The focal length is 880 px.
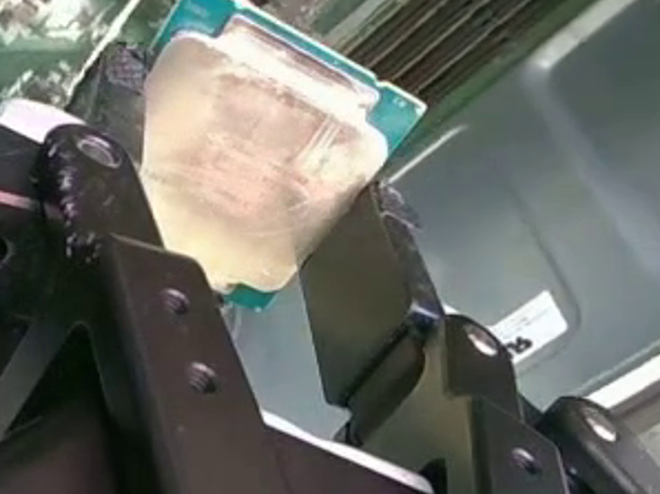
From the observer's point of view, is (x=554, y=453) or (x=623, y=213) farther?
(x=623, y=213)

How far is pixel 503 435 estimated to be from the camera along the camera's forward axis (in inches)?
3.99

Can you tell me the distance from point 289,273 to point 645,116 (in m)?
0.159

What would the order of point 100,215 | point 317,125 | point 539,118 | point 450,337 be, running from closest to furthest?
point 100,215, point 450,337, point 317,125, point 539,118

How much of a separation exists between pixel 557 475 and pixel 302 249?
0.227ft

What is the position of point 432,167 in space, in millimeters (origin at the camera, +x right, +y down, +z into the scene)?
(36, -29, 330)

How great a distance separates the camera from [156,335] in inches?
3.14

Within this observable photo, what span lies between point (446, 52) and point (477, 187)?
5.1 cm

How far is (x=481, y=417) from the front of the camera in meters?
0.102

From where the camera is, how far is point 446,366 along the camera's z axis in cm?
11.6

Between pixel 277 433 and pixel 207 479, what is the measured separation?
20 millimetres

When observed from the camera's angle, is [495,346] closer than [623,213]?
Yes

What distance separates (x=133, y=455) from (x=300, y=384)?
23.8 cm

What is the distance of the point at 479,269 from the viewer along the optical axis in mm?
284

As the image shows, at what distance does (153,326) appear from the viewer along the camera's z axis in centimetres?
8.1

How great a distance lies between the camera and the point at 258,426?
0.078m

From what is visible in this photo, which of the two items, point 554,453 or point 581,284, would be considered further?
point 581,284

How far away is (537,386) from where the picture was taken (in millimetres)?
243

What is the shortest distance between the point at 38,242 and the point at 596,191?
0.660ft

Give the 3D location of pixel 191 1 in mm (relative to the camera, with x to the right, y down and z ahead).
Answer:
(-21, -38, 132)

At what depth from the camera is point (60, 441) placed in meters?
0.072

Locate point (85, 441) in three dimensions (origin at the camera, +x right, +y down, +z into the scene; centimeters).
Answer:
(-2.1, 1.7, 7.3)

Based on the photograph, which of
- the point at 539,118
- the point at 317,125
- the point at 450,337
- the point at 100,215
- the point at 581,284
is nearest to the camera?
the point at 100,215
